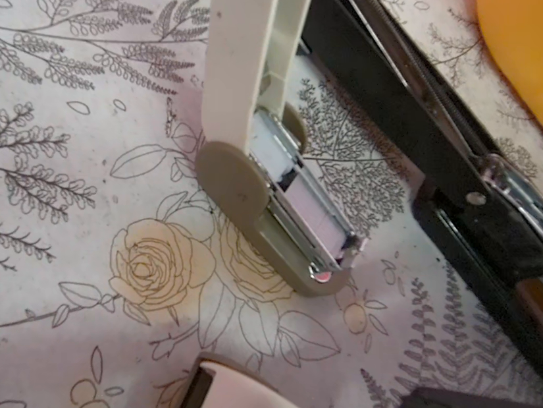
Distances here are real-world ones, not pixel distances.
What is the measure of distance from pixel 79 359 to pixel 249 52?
0.085 metres

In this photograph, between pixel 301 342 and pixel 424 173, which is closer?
pixel 301 342

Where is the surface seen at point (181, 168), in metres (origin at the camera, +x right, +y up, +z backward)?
(-0.030, 0.011, -0.142)

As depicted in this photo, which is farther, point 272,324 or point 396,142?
point 396,142

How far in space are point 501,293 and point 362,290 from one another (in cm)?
6.8

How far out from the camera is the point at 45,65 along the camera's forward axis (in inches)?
4.83

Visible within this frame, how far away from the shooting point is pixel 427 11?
24.6 cm

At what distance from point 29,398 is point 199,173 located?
7.6 centimetres

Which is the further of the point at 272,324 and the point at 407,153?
the point at 407,153

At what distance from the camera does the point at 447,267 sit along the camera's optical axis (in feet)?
0.675

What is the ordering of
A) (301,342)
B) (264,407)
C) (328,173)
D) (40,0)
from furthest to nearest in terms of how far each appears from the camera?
(328,173), (301,342), (40,0), (264,407)

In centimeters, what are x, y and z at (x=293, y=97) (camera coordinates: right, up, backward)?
(0.7, 3.8, -17.8)

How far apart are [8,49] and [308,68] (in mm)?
114

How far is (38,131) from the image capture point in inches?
4.60

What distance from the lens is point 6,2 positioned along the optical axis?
0.393 ft

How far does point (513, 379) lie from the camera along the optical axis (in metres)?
0.212

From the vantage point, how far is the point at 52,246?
11.2 centimetres

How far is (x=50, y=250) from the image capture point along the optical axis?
11.2 cm

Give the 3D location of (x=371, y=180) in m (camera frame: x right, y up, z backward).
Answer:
(0.038, 0.009, -0.192)

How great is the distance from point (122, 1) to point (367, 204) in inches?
4.60

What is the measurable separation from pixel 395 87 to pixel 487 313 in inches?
4.03

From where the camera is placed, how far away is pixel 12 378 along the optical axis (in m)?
0.100

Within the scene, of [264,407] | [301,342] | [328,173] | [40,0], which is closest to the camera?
[264,407]
